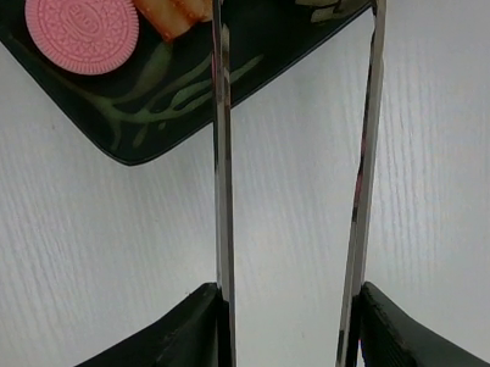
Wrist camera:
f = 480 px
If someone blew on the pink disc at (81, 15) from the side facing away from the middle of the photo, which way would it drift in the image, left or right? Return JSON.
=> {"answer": "right"}
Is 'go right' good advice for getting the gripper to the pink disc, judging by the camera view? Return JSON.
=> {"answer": "no"}
